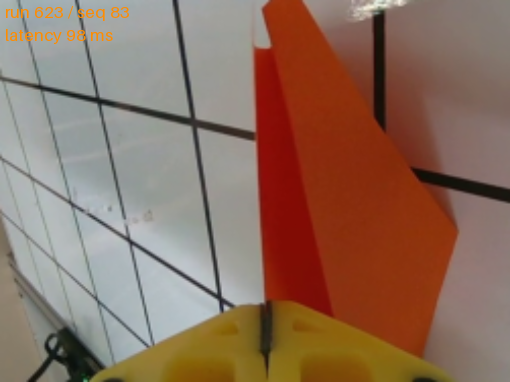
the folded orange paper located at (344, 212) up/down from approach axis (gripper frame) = up 0.4 centimetres
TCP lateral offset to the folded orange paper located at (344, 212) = right 2.1 centimetres
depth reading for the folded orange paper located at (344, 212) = 12.3 centimetres
